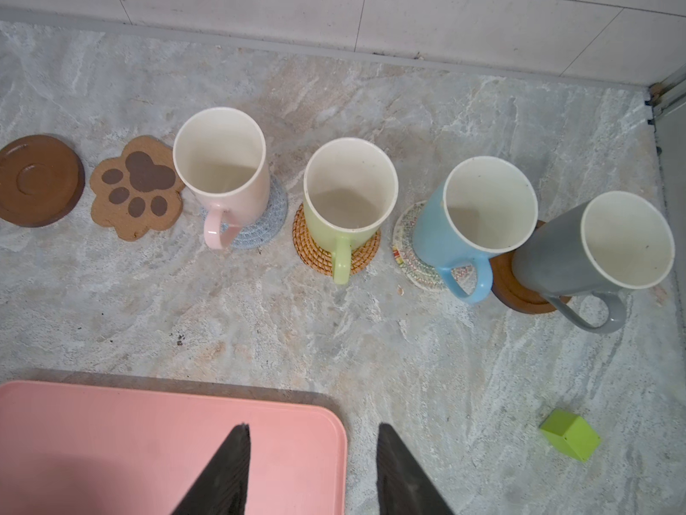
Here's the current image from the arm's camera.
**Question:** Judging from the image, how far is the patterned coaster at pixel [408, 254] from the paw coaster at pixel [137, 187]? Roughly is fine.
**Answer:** 35cm

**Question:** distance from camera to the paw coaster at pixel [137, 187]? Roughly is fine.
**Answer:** 34cm

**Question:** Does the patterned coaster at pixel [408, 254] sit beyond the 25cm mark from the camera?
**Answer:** yes

